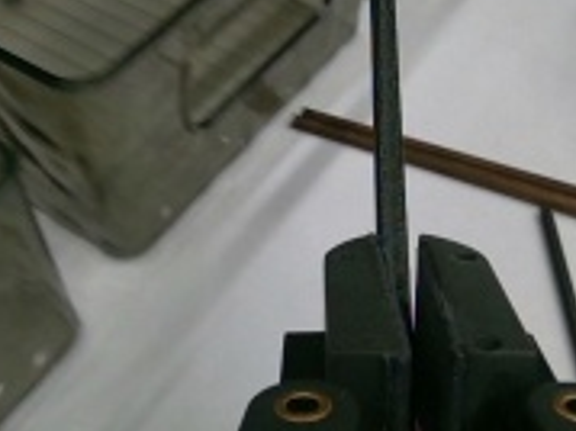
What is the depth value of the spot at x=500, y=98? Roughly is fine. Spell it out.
two hundred eighty-three millimetres
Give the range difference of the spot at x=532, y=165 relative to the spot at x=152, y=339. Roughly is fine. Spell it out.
forty-eight millimetres
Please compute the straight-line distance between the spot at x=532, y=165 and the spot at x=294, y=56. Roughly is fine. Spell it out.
ninety-nine millimetres
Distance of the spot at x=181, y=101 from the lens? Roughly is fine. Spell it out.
two hundred five millimetres
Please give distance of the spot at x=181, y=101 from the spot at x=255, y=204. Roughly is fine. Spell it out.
fifty-three millimetres
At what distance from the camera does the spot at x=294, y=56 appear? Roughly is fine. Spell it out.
two hundred fifty-eight millimetres
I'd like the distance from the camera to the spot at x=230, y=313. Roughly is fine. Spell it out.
two hundred nineteen millimetres
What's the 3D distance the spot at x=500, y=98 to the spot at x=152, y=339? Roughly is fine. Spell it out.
one hundred sixty-nine millimetres
